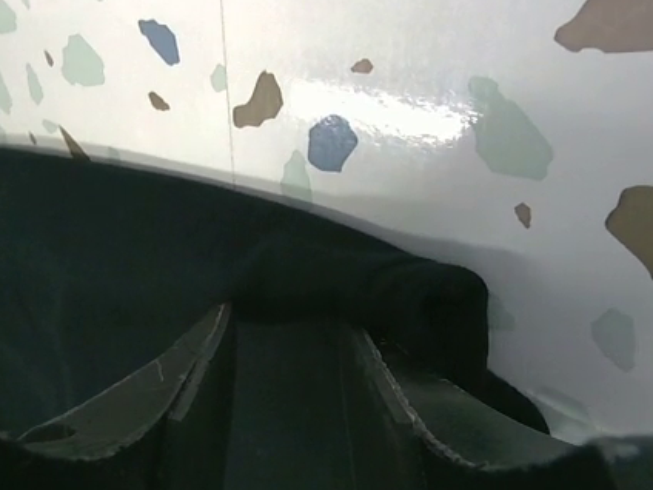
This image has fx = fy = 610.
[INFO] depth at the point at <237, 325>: 16.7 centimetres
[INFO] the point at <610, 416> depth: 13.3 centimetres
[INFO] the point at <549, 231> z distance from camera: 12.2 centimetres
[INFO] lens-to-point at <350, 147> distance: 14.0 centimetres
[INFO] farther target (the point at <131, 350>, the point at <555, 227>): the point at <131, 350>
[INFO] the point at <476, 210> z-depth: 12.9 centimetres
